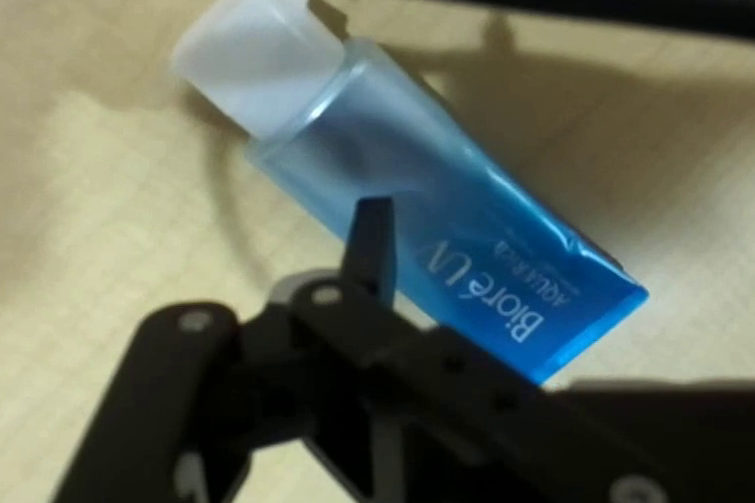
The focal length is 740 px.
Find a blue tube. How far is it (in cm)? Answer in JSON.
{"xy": [447, 181], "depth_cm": 18.5}
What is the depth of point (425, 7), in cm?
19.1
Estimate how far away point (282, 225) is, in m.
0.200
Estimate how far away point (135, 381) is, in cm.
9.4
